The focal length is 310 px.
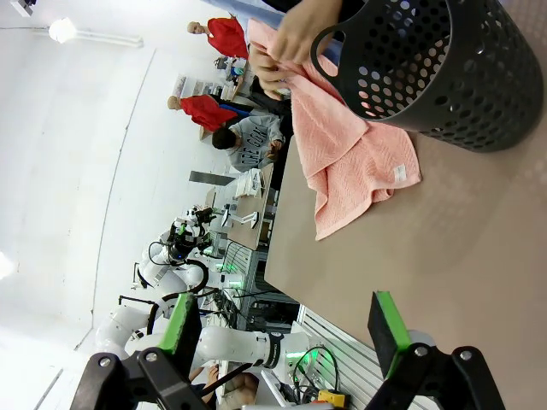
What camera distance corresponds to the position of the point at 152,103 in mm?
4296

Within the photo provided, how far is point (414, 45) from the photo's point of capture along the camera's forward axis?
397mm

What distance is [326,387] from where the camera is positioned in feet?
2.81

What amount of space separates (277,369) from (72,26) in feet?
17.53

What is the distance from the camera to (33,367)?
2.53 metres

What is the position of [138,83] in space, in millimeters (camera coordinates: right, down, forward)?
(-2110, -1980, 4207)

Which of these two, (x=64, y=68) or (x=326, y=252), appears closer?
(x=326, y=252)

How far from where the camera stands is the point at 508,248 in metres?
0.31

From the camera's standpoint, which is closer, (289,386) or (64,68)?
(289,386)

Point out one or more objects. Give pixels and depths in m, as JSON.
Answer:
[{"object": "small white tag", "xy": [399, 173], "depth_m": 0.559}]

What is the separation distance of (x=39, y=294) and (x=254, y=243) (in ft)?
13.26

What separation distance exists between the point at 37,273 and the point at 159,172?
2566 millimetres

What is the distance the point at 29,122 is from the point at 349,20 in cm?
516.4

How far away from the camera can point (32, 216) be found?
3.67 m

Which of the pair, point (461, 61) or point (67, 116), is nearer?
point (461, 61)

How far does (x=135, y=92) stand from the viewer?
13.755 ft

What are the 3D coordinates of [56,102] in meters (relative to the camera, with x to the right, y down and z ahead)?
(-3.367, -1.681, 3.730)

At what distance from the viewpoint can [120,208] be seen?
4.19 meters
